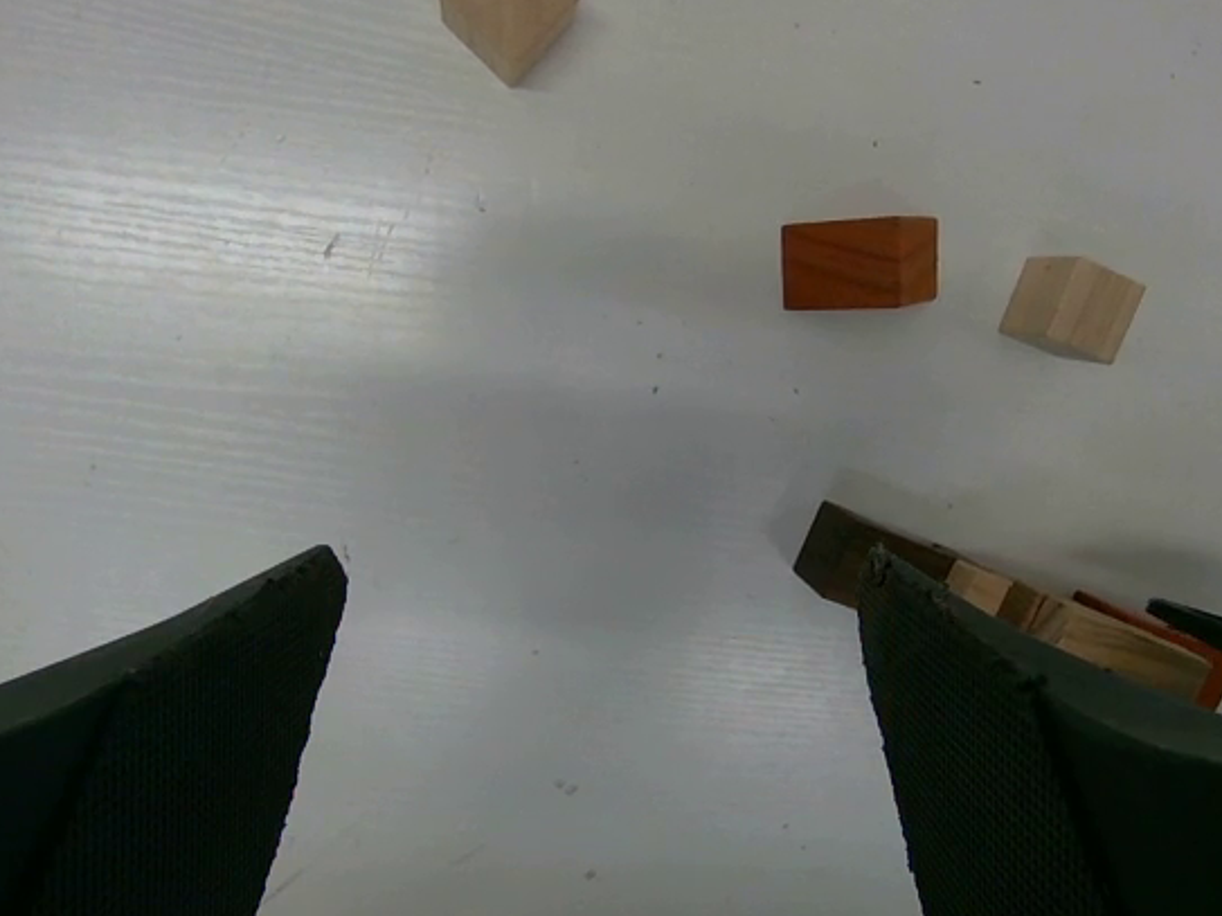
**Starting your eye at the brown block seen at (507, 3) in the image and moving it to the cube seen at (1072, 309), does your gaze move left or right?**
right

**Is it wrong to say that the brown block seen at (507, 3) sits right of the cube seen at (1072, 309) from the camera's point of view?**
yes

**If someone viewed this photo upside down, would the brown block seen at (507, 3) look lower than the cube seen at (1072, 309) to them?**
yes

